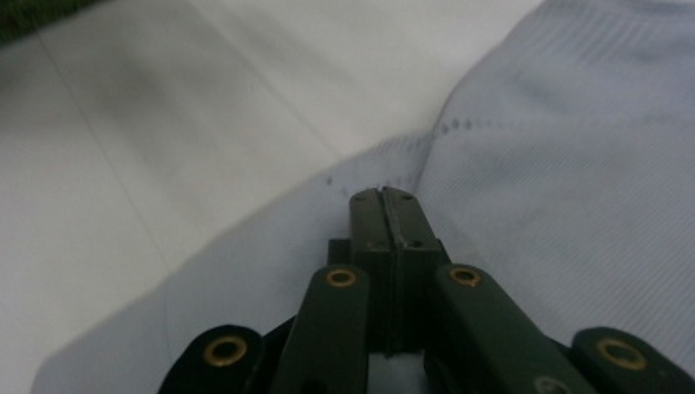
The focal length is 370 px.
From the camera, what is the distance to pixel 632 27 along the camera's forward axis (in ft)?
0.53

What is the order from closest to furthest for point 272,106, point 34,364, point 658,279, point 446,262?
1. point 446,262
2. point 658,279
3. point 34,364
4. point 272,106

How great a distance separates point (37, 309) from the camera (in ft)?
0.51

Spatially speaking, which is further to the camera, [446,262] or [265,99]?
[265,99]

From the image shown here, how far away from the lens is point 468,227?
5.82 inches

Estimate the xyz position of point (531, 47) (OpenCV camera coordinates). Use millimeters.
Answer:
(87, -70, 170)

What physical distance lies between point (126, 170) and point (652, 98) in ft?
0.84

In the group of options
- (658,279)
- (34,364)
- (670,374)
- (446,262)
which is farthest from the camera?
(34,364)

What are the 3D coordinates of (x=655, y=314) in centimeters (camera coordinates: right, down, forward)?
(9.4, 3.6, 11.1)

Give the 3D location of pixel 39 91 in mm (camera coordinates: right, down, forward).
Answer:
(-186, -64, 217)

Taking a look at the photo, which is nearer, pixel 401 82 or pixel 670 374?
pixel 670 374

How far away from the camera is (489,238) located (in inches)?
5.62

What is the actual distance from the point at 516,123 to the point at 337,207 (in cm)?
9.1

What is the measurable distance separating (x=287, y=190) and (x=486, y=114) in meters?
0.10

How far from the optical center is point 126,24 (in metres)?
0.24

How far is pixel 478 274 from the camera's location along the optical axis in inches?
2.87

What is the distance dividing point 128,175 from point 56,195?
0.04 metres

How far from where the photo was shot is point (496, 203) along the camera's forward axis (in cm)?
15.3

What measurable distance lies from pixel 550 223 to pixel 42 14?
1.066ft

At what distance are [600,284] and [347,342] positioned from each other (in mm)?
108

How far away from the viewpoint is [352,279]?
73 mm

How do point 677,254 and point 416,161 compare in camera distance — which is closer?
point 677,254

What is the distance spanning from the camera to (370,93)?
19.8 centimetres
